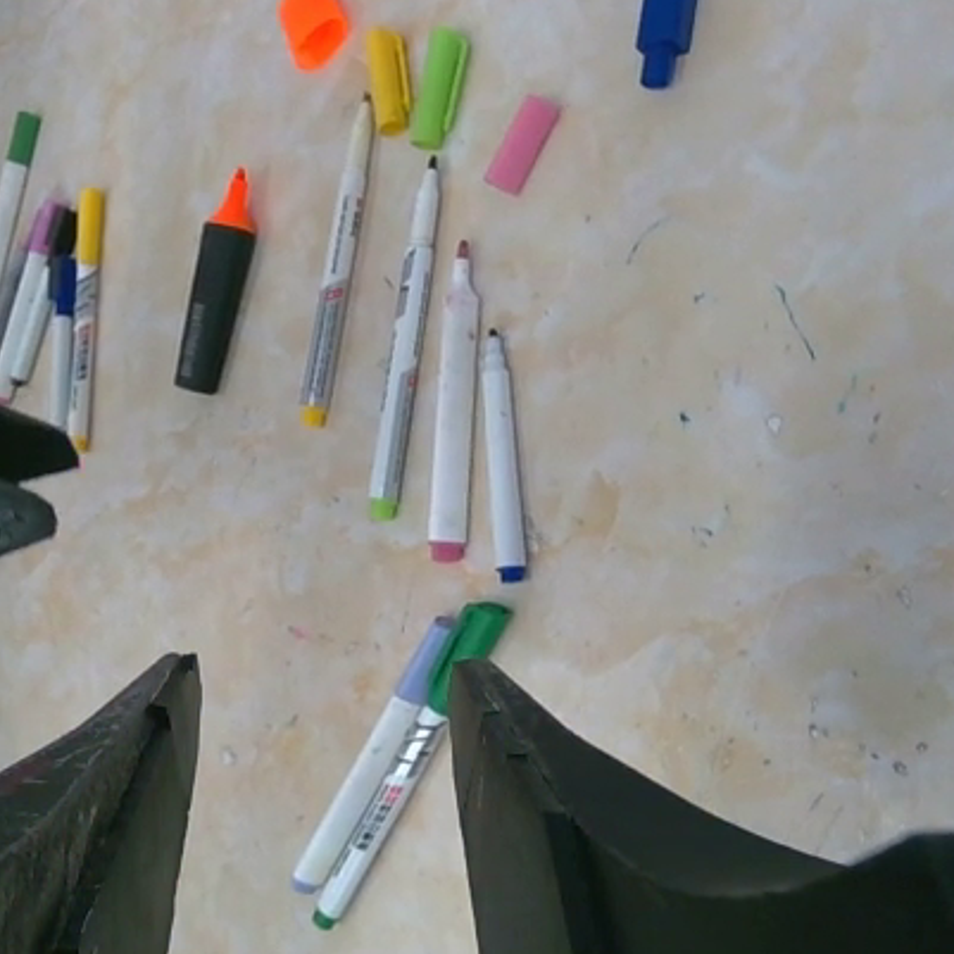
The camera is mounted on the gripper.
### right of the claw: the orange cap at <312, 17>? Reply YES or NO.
NO.

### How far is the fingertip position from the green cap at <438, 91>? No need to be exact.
Approximately 26 cm.

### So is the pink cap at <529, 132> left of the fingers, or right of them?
Right.

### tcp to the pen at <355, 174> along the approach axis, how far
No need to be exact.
Approximately 26 cm.

